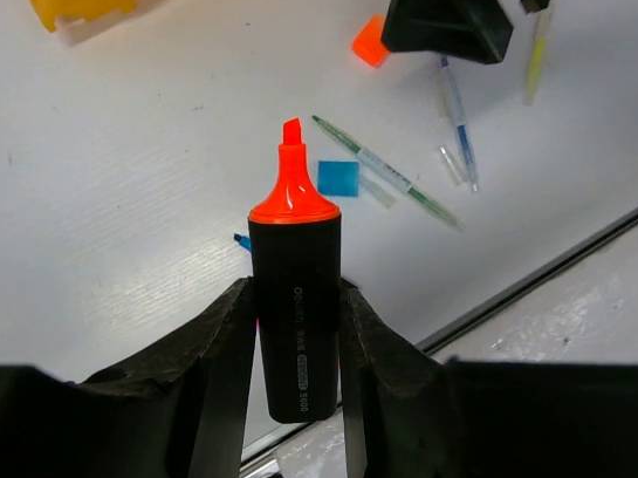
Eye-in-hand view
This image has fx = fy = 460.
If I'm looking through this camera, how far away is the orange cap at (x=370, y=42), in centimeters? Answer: 35.6 centimeters
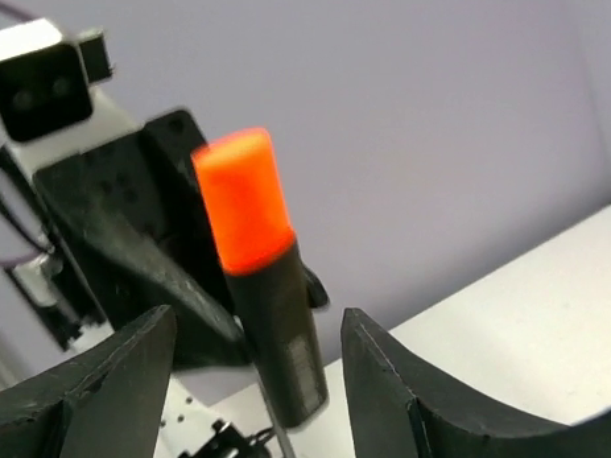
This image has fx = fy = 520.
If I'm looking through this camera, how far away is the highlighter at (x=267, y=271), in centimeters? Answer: 15.1 centimeters
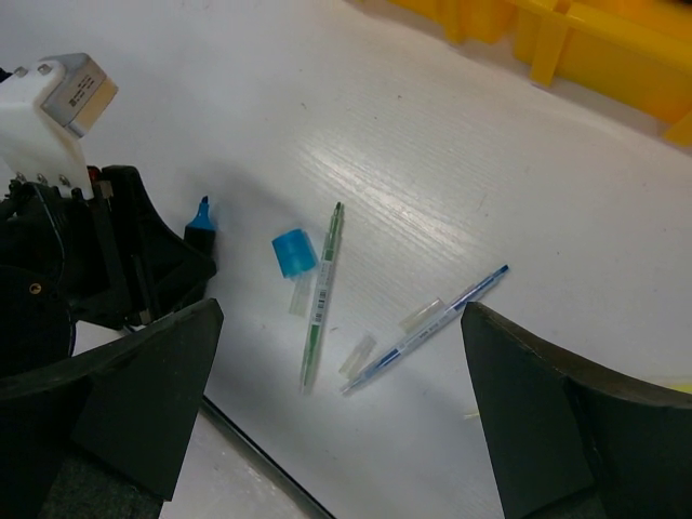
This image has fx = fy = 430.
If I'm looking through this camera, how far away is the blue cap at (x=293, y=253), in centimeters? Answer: 31.8 centimeters
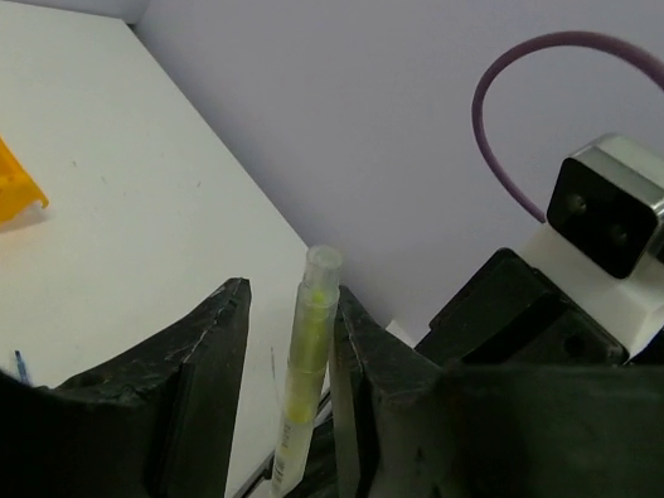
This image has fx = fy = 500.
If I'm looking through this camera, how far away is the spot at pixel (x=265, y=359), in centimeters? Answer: 59.0 centimeters
